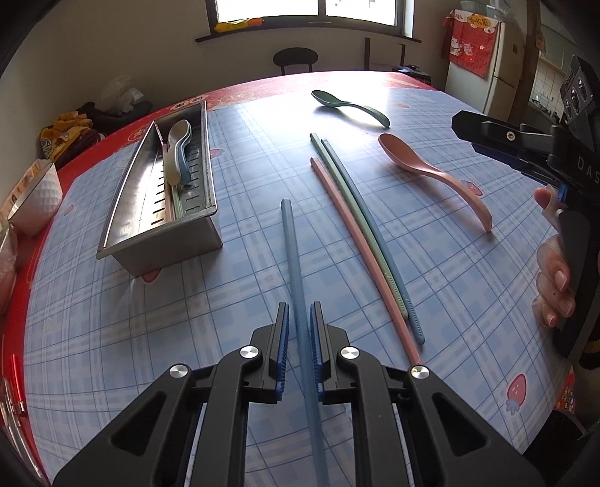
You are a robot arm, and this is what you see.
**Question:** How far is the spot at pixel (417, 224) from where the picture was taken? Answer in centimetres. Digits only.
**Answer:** 16.8

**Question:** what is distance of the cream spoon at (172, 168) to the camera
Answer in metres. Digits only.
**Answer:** 0.200

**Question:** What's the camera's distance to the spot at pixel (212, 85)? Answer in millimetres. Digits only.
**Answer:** 951

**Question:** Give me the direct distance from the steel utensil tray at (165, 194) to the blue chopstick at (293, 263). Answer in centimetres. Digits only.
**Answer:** 15.5

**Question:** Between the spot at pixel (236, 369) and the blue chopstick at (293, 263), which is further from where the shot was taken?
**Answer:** blue chopstick at (293, 263)

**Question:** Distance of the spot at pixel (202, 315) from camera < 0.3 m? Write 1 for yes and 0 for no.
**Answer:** 1

